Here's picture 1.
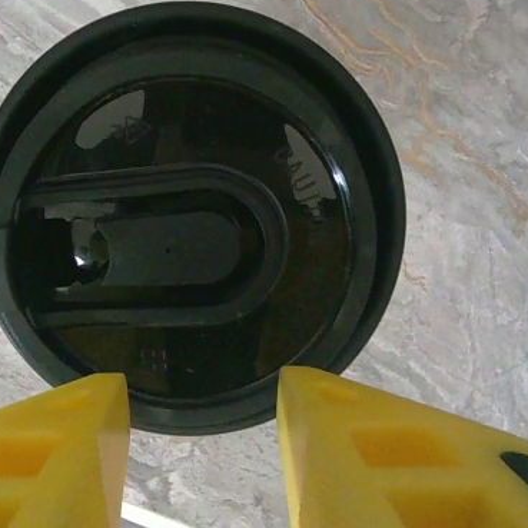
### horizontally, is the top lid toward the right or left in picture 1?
left

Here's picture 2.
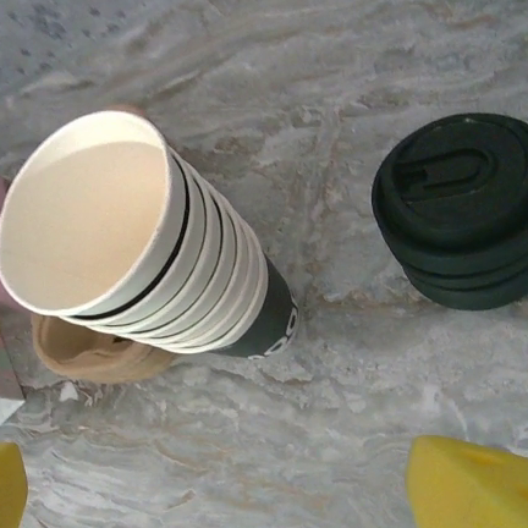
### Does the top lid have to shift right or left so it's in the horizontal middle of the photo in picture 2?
left

